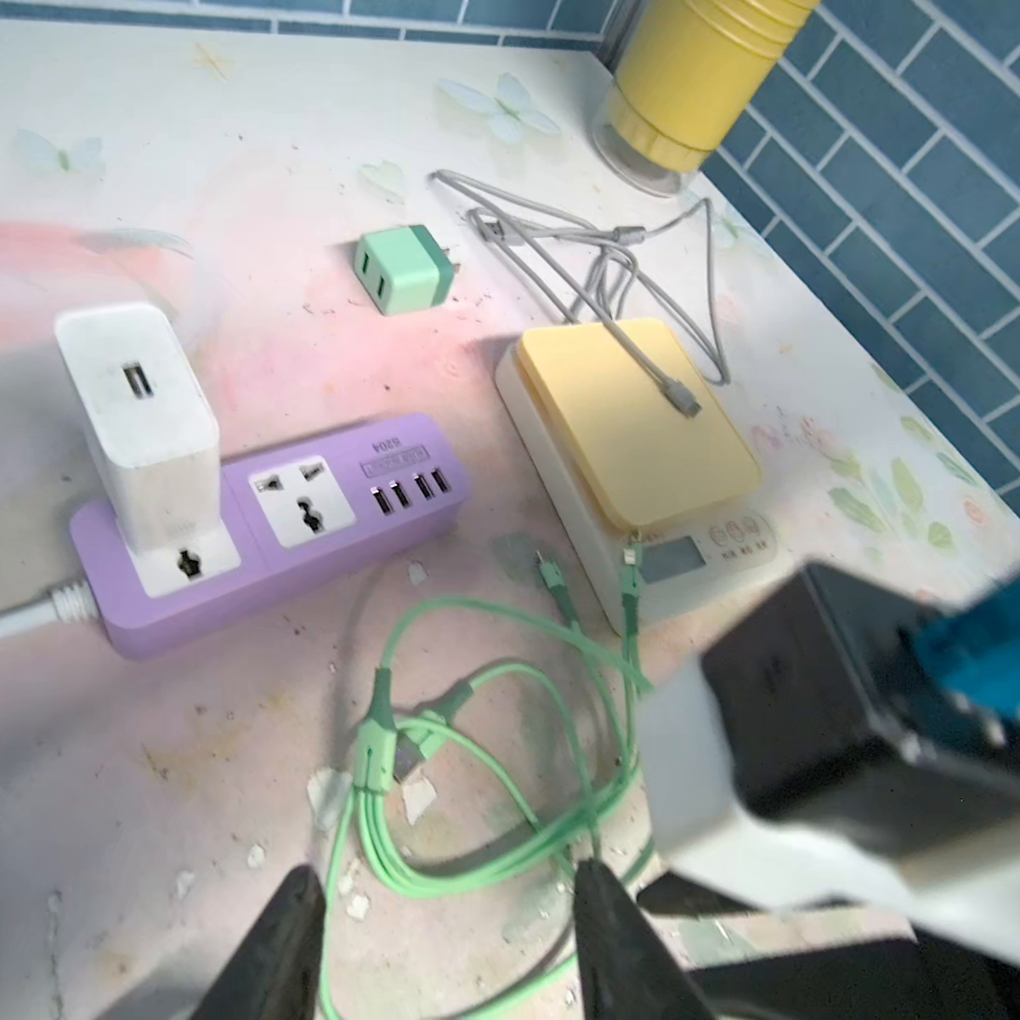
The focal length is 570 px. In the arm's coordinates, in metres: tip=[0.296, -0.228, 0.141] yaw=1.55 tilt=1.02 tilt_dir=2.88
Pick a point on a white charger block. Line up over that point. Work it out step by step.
White charger block: pixel (151, 419)
Where the gripper would land: (314, 879)
Offset right in the picture ≈ -0.073 m
Offset up in the picture ≈ 0.109 m
Picture right, in the arm's axes = (cos(yaw), sin(yaw)) = (cos(1.55), sin(1.55)) = (0.021, 1.000)
Picture up, in the arm's axes = (-sin(yaw), cos(yaw)) = (-1.000, 0.021)
Move = offset right · picture right + offset up · picture up = -0.073 · (0.021, 1.000) + 0.109 · (-1.000, 0.021) = (-0.111, -0.071) m
Target = tip + move = (0.296, -0.228) + (-0.111, -0.071) = (0.185, -0.299) m
Distance to move = √((-0.111)² + (-0.071)²) = 0.132 m
Already lined up (within 0.02 m)? 0.132 ≥ 0.02, so no
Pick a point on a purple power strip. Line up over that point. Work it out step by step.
Purple power strip: pixel (377, 455)
Where the gripper would land: (314, 879)
Offset right in the picture ≈ 0.006 m
Offset up in the picture ≈ 0.155 m
Picture right, in the arm's axes = (cos(yaw), sin(yaw)) = (cos(1.55), sin(1.55)) = (0.021, 1.000)
Picture up, in the arm's axes = (-sin(yaw), cos(yaw)) = (-1.000, 0.021)
Move = offset right · picture right + offset up · picture up = 0.006 · (0.021, 1.000) + 0.155 · (-1.000, 0.021) = (-0.155, 0.009) m
Target = tip + move = (0.296, -0.228) + (-0.155, 0.009) = (0.141, -0.219) m
Distance to move = √((-0.155)² + 0.009²) = 0.155 m
Already lined up (within 0.02 m)? 0.155 ≥ 0.02, so no
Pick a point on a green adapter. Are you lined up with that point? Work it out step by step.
Green adapter: pixel (400, 263)
Where the gripper would land: (314, 879)
Offset right in the picture ≈ 0.013 m
Offset up in the picture ≈ 0.285 m
Picture right, in the arm's axes = (cos(yaw), sin(yaw)) = (cos(1.55), sin(1.55)) = (0.021, 1.000)
Picture up, in the arm's axes = (-sin(yaw), cos(yaw)) = (-1.000, 0.021)
Move = offset right · picture right + offset up · picture up = 0.013 · (0.021, 1.000) + 0.285 · (-1.000, 0.021) = (-0.285, 0.019) m
Target = tip + move = (0.296, -0.228) + (-0.285, 0.019) = (0.011, -0.209) m
Distance to move = √((-0.285)² + 0.019²) = 0.286 m
Lined up (within 0.02 m)? 0.286 ≥ 0.02, so no
